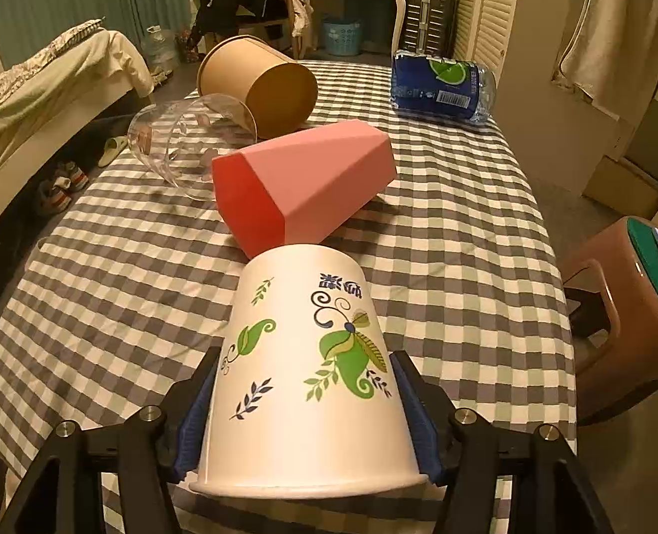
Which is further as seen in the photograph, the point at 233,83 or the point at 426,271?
the point at 233,83

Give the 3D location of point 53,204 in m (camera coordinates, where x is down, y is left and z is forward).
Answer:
(-0.278, 1.149, 0.890)

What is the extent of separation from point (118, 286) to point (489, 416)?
0.21m

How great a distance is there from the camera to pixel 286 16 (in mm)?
1327

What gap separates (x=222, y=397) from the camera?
7.4cm

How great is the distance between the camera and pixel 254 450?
59 mm

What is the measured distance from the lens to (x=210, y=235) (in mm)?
182

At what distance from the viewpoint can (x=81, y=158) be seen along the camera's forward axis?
3.781 ft

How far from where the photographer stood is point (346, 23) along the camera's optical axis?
5.911ft

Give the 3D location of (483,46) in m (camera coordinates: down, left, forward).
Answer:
(-1.106, -0.798, 1.109)

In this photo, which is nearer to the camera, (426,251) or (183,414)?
(183,414)

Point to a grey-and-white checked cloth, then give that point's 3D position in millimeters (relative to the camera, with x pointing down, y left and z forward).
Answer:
[432,259], at (-5, -60, 171)

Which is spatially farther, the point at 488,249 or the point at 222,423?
the point at 488,249

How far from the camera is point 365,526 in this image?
90 millimetres

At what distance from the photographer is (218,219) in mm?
190

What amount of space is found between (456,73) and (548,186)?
1.23 m

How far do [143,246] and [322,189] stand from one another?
0.411 feet

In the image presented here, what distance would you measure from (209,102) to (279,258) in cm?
14.8
